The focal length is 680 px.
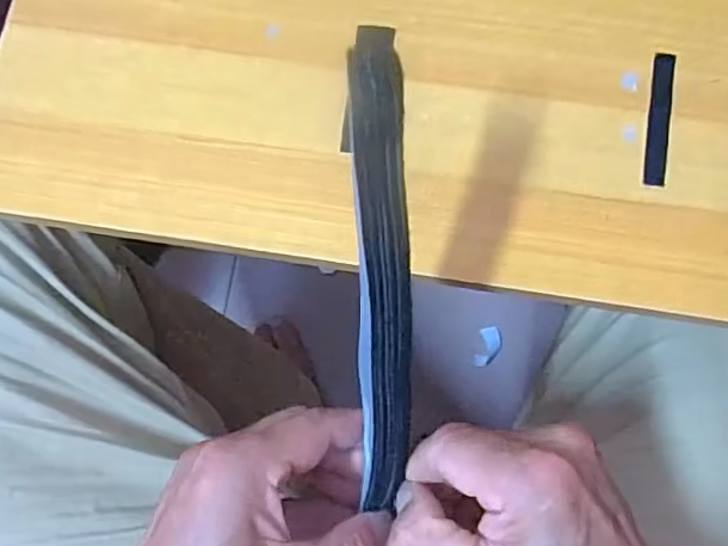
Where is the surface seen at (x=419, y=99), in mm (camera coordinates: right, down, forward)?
(28, -86, 337)

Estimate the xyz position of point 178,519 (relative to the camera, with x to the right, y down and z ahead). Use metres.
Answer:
(-0.065, 0.086, 0.242)

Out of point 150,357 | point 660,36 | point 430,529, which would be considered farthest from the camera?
point 150,357

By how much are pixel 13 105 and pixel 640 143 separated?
0.308m

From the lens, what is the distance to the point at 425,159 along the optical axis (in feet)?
1.079

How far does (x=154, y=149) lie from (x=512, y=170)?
0.574 feet

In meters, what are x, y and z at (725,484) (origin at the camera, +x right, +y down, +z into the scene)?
(0.191, 0.112, 0.357)

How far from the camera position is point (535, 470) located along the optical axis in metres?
0.243

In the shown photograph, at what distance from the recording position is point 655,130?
0.331 m

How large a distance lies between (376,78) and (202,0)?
180mm

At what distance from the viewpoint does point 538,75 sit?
0.343 meters

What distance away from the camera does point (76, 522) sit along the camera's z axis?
0.362 metres

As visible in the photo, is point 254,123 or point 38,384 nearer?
point 254,123

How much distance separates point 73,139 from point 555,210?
0.237m

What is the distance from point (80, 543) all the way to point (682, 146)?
36.5cm

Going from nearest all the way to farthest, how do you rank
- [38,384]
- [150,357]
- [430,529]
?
[430,529], [38,384], [150,357]

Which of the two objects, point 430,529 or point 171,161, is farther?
point 171,161

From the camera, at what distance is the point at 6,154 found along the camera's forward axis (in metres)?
0.334

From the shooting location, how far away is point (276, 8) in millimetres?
349

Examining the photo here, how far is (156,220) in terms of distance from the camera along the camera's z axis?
326 millimetres

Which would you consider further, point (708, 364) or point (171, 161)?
point (708, 364)

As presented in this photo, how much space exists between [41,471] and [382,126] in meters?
0.272

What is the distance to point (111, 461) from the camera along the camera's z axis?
379 mm
